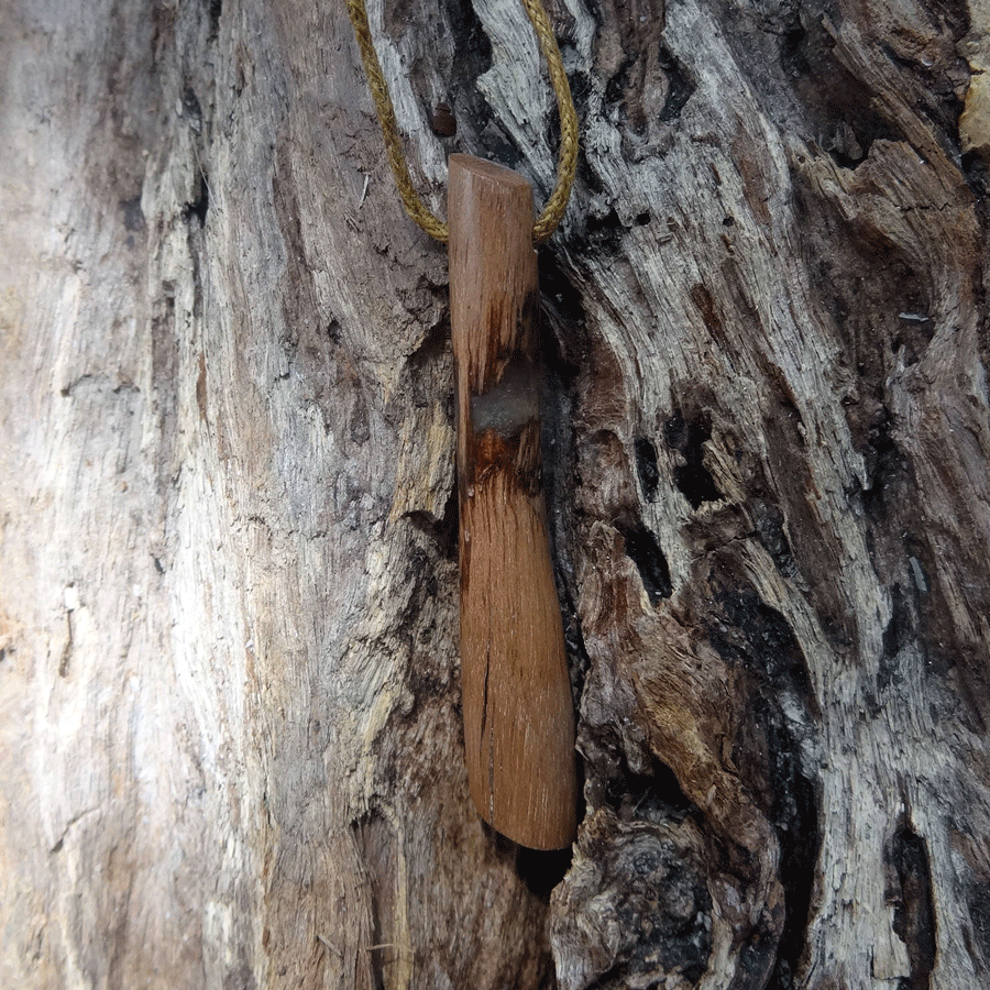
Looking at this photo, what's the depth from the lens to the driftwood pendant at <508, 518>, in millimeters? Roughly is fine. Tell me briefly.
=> It's about 95 mm away.
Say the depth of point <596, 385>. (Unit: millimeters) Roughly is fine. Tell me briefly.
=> I'd estimate 102 mm.
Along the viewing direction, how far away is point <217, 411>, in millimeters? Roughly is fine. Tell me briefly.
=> Estimated at 105 mm.
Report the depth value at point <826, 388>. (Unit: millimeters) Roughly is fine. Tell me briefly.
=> I'd estimate 92 mm.
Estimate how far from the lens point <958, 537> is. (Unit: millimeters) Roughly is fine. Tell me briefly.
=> 87 mm, roughly.
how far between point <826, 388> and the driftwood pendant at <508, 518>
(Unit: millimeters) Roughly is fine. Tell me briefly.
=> I get 31 mm.
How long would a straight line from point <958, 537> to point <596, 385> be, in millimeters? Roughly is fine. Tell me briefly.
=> About 36 mm, straight-line.
